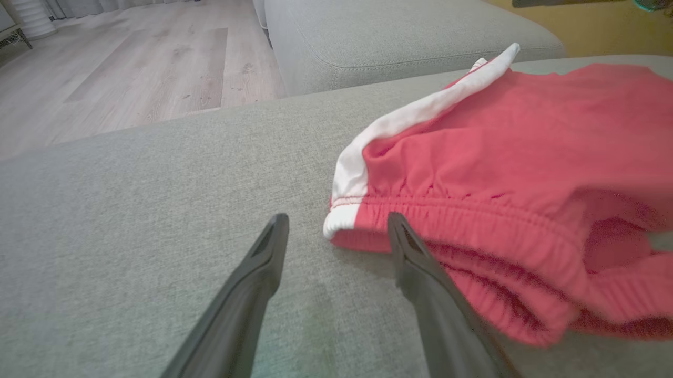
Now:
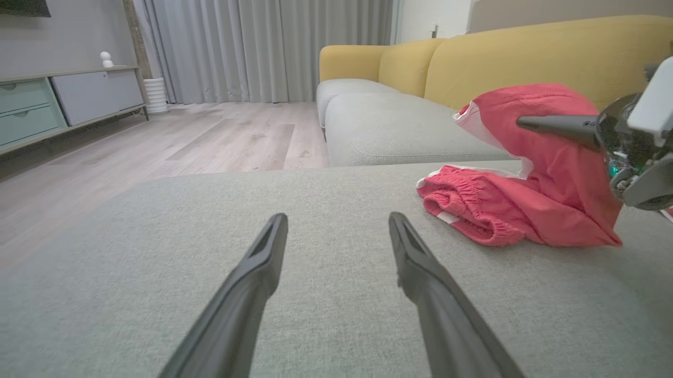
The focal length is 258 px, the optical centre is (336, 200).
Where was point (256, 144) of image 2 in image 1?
[181, 61]
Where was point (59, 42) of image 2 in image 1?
out of view
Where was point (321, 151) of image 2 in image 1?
[268, 62]
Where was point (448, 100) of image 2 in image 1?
out of view
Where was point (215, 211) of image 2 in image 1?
[54, 264]
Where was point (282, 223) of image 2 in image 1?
on the gripper
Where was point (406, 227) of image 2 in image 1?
on the gripper
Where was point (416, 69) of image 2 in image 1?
out of view
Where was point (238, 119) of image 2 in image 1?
[151, 29]
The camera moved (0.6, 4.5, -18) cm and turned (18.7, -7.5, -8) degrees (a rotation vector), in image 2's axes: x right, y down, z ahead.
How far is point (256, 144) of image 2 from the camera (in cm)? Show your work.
In image 1: (181, 61)
Lens distortion: small
With the camera's turn undone = (181, 61) rotated by (-18.7, 7.5, 8) degrees = (250, 147)
Disparity in x = 250 - 256 = -6 px, too small to triangulate
Estimated depth ≈ 180.4 cm
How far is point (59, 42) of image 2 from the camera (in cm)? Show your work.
In image 1: out of view, so can't triangulate
Estimated depth ≈ 183.7 cm
